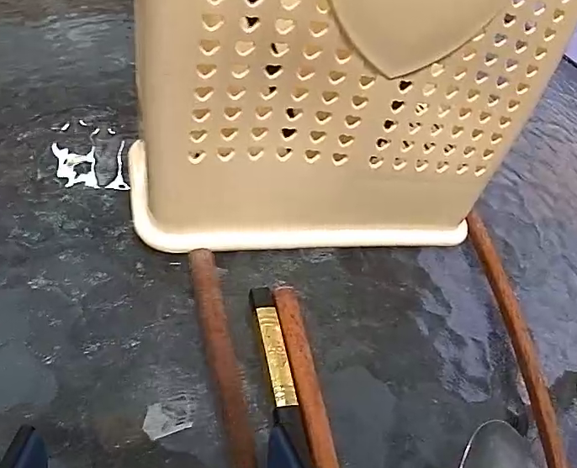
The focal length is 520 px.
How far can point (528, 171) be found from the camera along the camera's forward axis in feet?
0.903

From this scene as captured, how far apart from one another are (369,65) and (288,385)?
9.0cm

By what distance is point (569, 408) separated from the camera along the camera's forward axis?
167 millimetres

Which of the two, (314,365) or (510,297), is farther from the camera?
(510,297)

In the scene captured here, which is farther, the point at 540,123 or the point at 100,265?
the point at 540,123

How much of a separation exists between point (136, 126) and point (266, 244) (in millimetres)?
89

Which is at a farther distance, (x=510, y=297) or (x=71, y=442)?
(x=510, y=297)

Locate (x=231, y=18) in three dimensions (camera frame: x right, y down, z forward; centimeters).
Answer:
(-1.1, -5.1, 11.5)

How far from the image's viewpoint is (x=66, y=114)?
0.714ft

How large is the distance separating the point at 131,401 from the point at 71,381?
0.018m

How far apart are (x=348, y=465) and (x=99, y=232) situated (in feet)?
0.369

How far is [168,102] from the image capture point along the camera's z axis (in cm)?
13.1

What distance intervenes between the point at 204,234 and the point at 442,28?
3.92 inches

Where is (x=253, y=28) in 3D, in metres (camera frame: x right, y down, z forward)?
(-0.006, -0.050, 0.120)

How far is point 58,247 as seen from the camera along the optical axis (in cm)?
16.3

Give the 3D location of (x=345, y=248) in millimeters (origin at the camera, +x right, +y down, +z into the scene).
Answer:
(21, 5, 191)

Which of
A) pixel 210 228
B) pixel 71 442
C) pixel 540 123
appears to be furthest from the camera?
pixel 540 123

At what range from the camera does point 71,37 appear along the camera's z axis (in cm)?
27.7

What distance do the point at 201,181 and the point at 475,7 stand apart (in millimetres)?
97

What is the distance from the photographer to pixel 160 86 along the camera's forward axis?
0.127 metres

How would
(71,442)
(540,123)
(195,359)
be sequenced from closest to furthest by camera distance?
(71,442), (195,359), (540,123)

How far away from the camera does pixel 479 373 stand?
167 millimetres

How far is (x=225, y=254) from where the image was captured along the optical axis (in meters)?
0.176
